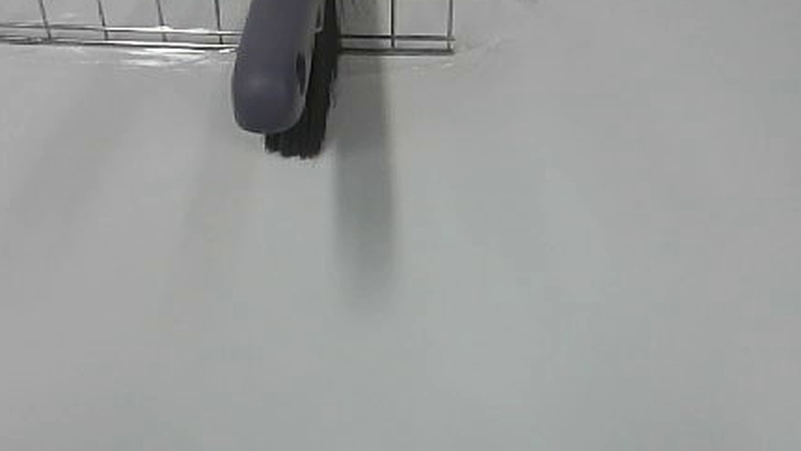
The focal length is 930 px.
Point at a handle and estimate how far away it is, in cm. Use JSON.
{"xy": [272, 71], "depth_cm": 35.6}
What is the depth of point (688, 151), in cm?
53.6
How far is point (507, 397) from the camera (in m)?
0.425
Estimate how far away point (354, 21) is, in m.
0.620
